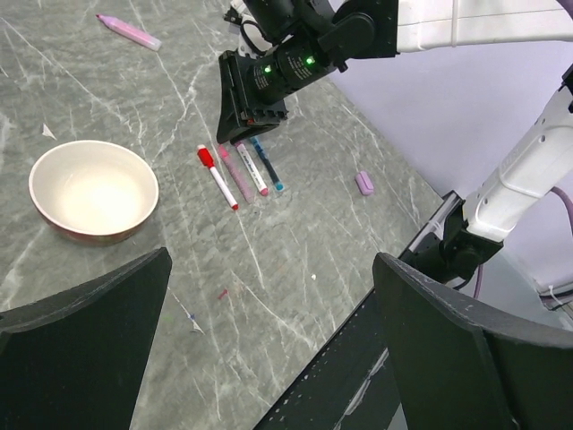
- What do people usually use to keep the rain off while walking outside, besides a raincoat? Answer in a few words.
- An umbrella
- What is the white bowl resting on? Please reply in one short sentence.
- The white bowl is resting on a grey, marble-patterned tabletop.
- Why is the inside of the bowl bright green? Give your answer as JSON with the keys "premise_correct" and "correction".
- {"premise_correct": false, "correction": "The inside of the bowl is white or cream, not bright green."}
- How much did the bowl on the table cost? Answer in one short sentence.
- I can't tell the bowl's price from a photo.
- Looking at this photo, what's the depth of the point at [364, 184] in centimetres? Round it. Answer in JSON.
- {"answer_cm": 64}
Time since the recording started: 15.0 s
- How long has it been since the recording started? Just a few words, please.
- 15.0 seconds
